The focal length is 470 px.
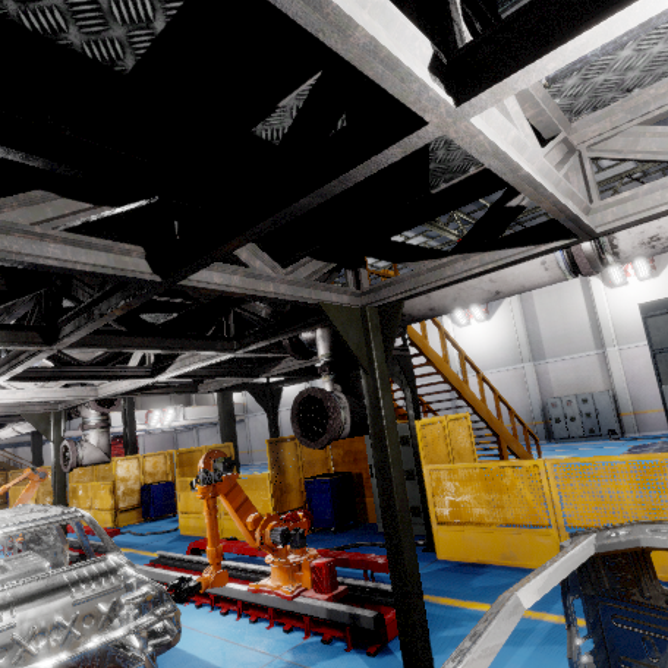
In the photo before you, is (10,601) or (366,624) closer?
(10,601)

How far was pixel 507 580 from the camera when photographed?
6258 mm

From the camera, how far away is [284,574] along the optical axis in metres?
5.88

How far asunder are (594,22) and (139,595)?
5108mm

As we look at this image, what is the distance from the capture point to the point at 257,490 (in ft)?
35.0

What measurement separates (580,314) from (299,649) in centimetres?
2234

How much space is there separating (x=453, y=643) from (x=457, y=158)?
4690 mm

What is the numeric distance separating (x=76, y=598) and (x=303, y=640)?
2511mm

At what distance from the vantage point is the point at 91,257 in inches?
104

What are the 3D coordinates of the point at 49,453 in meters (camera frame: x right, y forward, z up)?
(-23.76, 38.76, -10.04)

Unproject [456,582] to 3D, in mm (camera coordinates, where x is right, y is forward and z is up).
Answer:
(1708, 6456, -3479)

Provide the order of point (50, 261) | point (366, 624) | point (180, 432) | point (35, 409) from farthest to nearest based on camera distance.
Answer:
point (180, 432) > point (35, 409) > point (366, 624) > point (50, 261)

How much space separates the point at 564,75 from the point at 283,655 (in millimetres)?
5705

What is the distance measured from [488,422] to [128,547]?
31.5 feet

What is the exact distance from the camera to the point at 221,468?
5598 millimetres

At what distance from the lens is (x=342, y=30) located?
1.25 meters

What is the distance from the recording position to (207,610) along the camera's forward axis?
263 inches

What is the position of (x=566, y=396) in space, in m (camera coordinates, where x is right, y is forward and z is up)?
(11.26, 22.69, -3.07)

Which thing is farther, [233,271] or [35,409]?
[35,409]

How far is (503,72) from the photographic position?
153 cm

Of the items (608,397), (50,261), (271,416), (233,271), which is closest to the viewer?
(50,261)

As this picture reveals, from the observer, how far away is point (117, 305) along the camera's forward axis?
3.31 meters

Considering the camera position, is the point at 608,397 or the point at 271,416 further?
the point at 608,397
